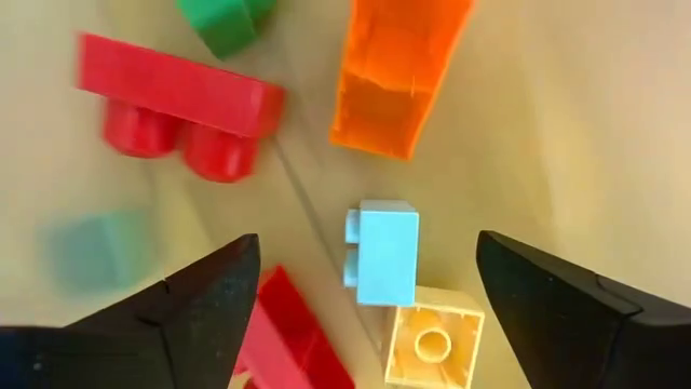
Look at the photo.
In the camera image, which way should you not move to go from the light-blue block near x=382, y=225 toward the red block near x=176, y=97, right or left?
Right
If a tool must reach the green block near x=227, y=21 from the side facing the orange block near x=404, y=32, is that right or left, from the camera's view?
Right
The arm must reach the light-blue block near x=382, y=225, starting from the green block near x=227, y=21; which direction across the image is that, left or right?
Right
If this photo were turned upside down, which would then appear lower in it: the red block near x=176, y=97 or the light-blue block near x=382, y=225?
The red block
